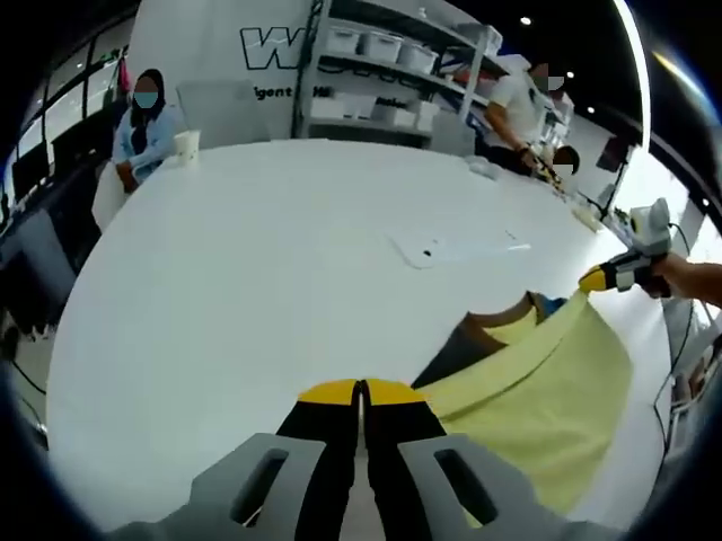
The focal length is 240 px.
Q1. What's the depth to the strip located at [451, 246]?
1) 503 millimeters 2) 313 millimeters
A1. 2) 313 millimeters

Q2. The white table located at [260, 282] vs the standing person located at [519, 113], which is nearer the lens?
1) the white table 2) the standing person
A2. 1) the white table

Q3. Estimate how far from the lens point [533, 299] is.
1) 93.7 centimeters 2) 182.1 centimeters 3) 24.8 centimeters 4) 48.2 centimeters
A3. 3) 24.8 centimeters

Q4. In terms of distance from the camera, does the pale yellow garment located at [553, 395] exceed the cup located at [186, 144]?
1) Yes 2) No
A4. 2) No

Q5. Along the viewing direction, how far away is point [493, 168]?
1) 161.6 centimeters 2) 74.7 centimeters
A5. 2) 74.7 centimeters

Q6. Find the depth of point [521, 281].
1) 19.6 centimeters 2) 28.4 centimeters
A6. 2) 28.4 centimeters

